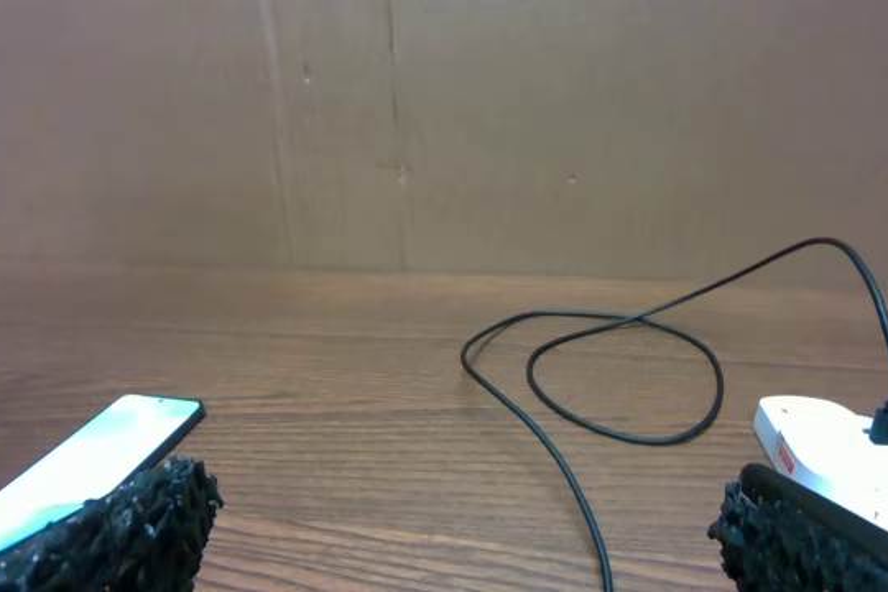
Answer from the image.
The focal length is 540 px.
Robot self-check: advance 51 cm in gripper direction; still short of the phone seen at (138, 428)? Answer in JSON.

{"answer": false}

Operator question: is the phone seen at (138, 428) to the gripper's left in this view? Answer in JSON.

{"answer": true}

